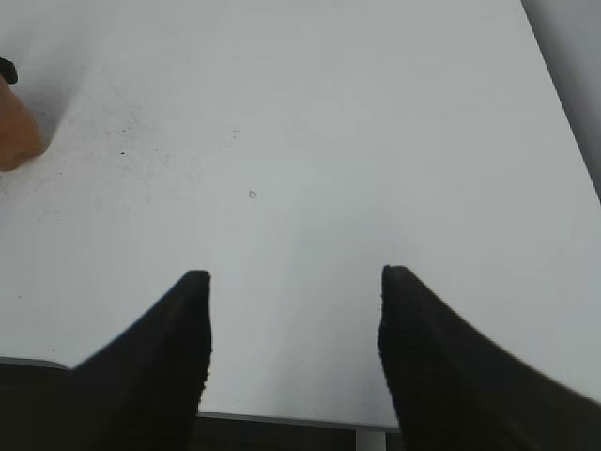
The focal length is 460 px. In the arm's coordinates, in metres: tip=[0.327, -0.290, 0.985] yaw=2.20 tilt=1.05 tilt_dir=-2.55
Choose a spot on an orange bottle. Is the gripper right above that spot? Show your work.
Orange bottle: pixel (14, 132)
Going straight down, the gripper lands at: (272, 449)
Gap right in the image ≈ -0.231 m
Gap up in the image ≈ 0.246 m
Image right, in the arm's axes = (cos(yaw), sin(yaw)) = (cos(2.20), sin(2.20)) = (-0.589, 0.808)
Image up, in the arm's axes = (-sin(yaw), cos(yaw)) = (-0.808, -0.589)
Move = gap right × image right + gap up × image up = -0.231 × (-0.589, 0.808) + 0.246 × (-0.808, -0.589) = (-0.063, -0.332) m
Target = tip + move = (0.327, -0.290) + (-0.063, -0.332) = (0.264, -0.622) m
Distance to move = √((-0.063)² + (-0.332)²) = 0.338 m
Lined up (within 0.02 m)? 0.338 ≥ 0.02, so no
